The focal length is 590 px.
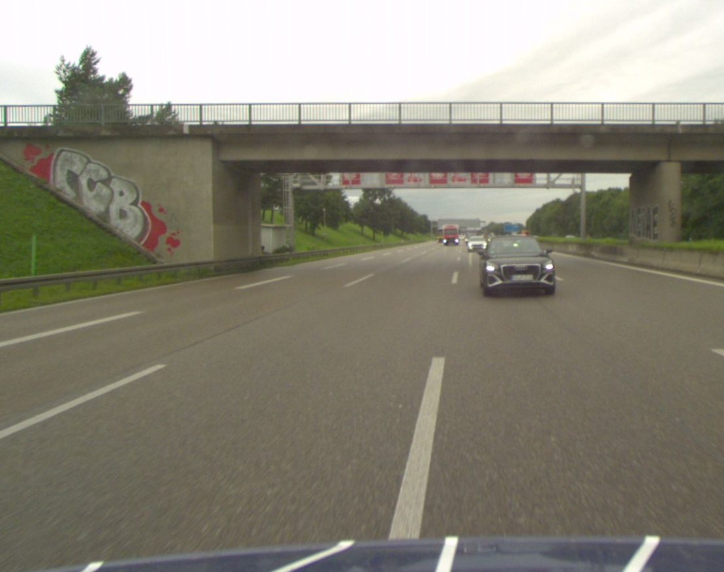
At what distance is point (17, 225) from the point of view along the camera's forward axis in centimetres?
2584

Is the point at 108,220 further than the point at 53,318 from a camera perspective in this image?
Yes

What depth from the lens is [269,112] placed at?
2845 cm

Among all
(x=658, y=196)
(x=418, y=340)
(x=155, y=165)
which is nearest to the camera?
(x=418, y=340)

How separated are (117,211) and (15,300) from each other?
1357 cm

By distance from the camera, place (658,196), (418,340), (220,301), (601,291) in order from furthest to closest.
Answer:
(658,196) > (220,301) > (601,291) > (418,340)

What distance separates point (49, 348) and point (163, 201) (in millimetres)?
20311

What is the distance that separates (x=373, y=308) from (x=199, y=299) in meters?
6.26

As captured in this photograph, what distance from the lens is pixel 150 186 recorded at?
1187 inches

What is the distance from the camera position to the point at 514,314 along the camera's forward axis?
11.8 meters

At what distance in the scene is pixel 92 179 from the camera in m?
30.7

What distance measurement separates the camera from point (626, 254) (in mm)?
26536

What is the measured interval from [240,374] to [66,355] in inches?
145

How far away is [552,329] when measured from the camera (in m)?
9.77

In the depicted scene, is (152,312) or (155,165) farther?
(155,165)

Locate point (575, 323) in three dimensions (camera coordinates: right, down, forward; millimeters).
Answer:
(3918, 674, 10314)

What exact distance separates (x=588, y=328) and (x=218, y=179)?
23.6 m

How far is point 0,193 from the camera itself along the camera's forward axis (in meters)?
27.4

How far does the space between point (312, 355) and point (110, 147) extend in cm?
2817

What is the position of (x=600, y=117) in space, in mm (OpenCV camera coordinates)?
(11185, -7784, 25651)

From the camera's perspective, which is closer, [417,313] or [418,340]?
[418,340]

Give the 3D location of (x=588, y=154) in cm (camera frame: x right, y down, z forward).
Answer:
(1115, -637, 2705)

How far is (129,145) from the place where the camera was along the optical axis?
32.4 meters
